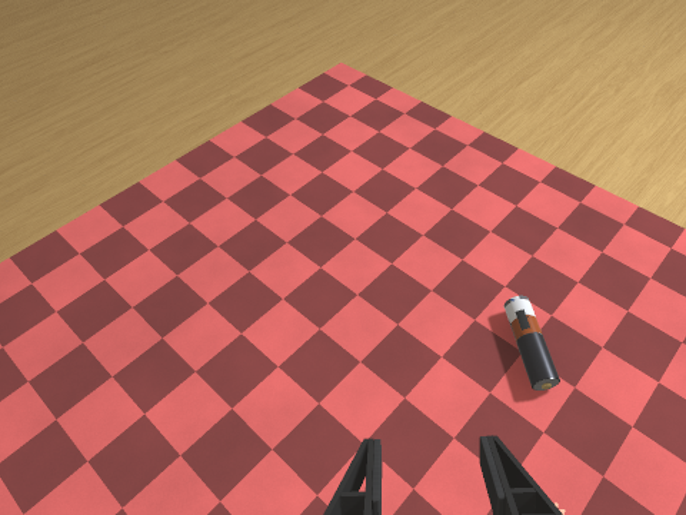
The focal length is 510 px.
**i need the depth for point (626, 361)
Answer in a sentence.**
The depth is 26.4 cm.

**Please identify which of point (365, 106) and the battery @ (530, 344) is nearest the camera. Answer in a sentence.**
That would be the battery @ (530, 344).

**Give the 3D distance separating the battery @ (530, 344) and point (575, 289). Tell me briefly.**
Roughly 5.9 cm.

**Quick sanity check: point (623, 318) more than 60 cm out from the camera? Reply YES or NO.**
NO

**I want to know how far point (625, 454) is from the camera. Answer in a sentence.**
That's 23.4 cm.

